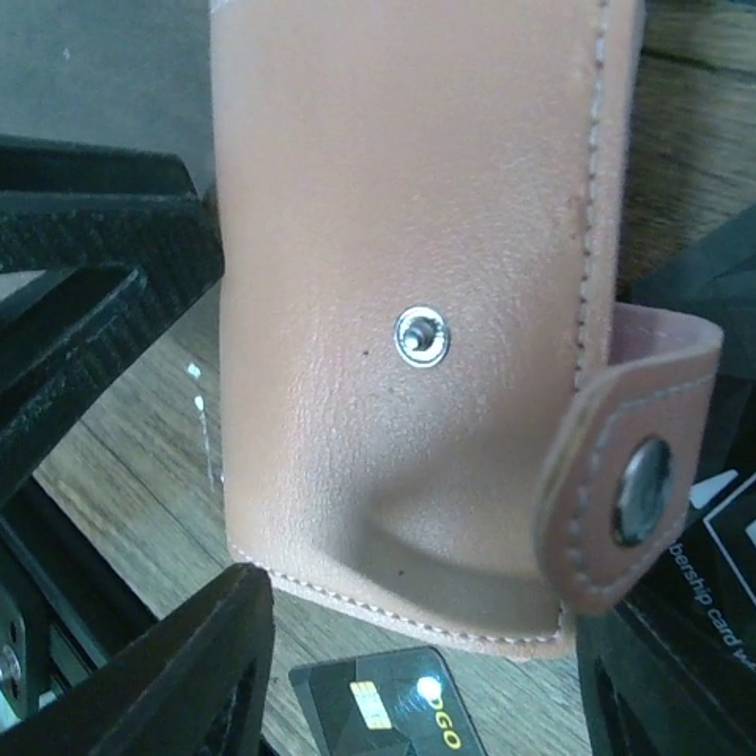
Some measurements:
What's the horizontal offset of the black VIP card near (x=383, y=704) from the tool tip in this view (centimetres)? For the black VIP card near (x=383, y=704): 0.9 centimeters left.
how far left right up down to get on the tan card holder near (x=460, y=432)
Measure in centimetres. I'd say 0.5 centimeters right and 2.8 centimeters up.
The black VIP card near (x=383, y=704) — how far ahead of the fingertips along the approach axis (centimetres)? Roughly 1.9 centimeters.
Teleop check: in the wrist view, should I jog up or down to line up with the black VIP card near (x=383, y=704), and how far (centimetres)? Should be 5.0 centimeters down.
